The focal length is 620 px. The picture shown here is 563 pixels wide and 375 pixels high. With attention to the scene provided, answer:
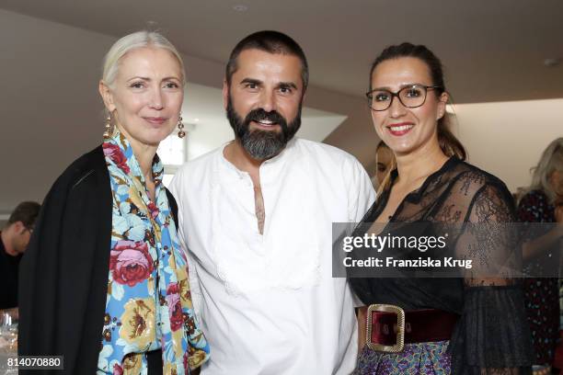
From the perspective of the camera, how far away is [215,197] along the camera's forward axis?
2230mm

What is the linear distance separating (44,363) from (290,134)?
1.16 metres

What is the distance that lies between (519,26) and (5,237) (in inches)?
222

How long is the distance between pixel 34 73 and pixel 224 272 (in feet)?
15.8

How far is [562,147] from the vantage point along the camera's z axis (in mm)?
3877

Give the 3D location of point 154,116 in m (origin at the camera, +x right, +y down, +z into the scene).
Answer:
(-0.37, -0.21, 1.79)

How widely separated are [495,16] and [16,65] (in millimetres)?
4816

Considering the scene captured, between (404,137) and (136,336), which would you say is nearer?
(136,336)

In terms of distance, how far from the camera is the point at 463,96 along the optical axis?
460 inches

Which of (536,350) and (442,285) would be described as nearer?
(442,285)

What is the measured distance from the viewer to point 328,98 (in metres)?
11.2

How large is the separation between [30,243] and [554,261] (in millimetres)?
3337

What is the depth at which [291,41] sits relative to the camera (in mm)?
2283

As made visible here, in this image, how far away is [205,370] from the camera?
2168 millimetres

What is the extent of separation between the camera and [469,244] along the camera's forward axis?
5.38 ft

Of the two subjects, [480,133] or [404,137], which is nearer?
[404,137]

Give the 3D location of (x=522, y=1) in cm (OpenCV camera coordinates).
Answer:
(231, -179, 591)

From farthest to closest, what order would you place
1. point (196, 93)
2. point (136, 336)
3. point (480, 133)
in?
point (480, 133) > point (196, 93) > point (136, 336)

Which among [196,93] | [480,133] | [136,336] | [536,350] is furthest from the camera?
[480,133]

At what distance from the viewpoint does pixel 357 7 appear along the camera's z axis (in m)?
6.02

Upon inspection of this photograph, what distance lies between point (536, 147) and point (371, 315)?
13.5 metres

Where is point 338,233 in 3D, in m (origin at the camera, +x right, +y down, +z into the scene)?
(0.20, 0.17, 2.21)

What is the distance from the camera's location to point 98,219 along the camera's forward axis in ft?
5.16
